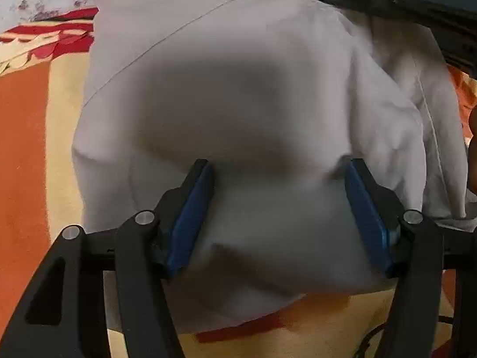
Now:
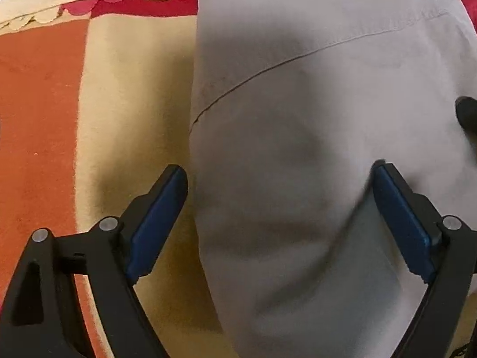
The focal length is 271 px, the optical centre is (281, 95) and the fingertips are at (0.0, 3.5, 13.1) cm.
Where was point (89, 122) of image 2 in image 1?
[53, 142]
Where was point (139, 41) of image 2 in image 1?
[88, 73]
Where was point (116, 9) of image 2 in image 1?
[70, 49]
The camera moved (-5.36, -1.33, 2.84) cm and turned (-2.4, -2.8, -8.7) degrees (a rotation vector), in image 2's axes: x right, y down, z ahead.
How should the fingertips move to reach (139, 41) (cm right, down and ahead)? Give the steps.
Same point in image 1: (88, 73)
Lens distortion: too large to triangulate
Estimated depth ~ 17.4 cm
Right of the camera ~ -10.2 cm
Down from the camera ~ -3.9 cm
From the fingertips = (right, down, depth) - fingertips = (-10.2, -3.9, 17.4) - (0.0, 3.5, 13.1) = (-10.2, -7.4, 4.3) cm
Is that point where the fingertips would close? no
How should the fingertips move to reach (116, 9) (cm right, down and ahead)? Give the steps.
Same point in image 1: (70, 49)
Lens distortion: too large to triangulate
Estimated depth ~ 18.6 cm
Right of the camera ~ -13.6 cm
Down from the camera ~ -7.0 cm
From the fingertips = (right, down, depth) - fingertips = (-13.6, -7.0, 18.6) - (0.0, 3.5, 13.1) = (-13.6, -10.5, 5.5) cm
Is that point where the fingertips would close? no
